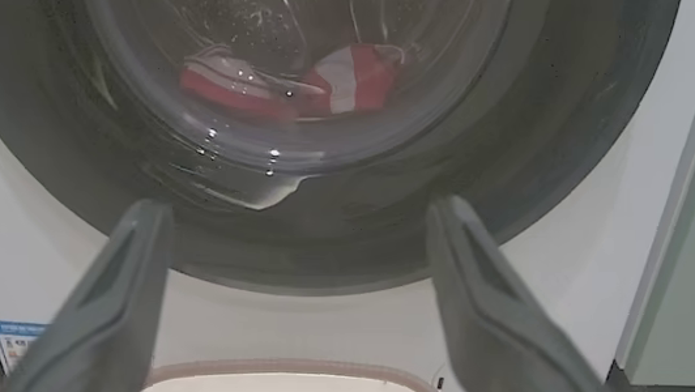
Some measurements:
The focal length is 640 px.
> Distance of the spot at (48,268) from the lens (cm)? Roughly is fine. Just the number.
59
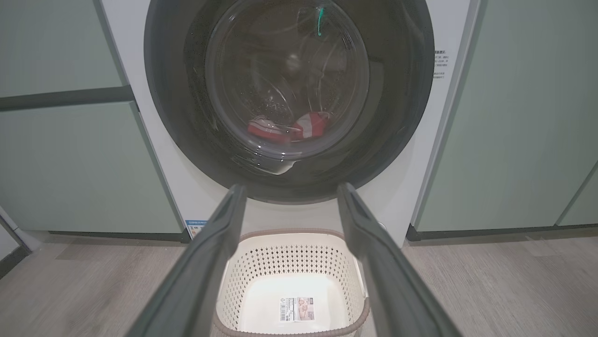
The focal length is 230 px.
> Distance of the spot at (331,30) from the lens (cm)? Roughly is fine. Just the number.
39
